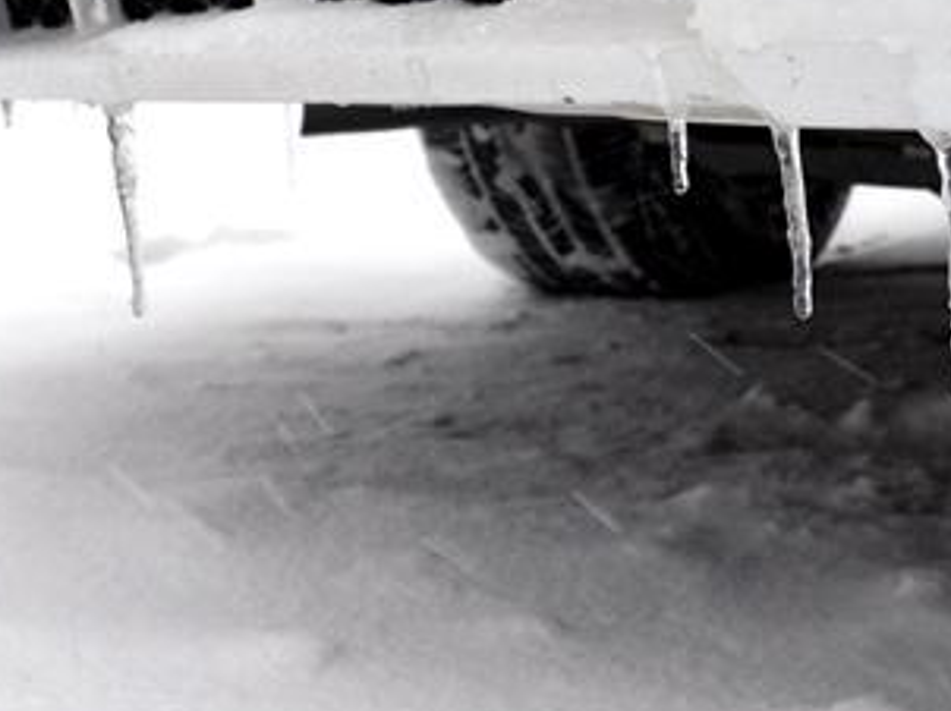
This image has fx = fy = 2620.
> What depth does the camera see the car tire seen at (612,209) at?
Approximately 157.6 cm.
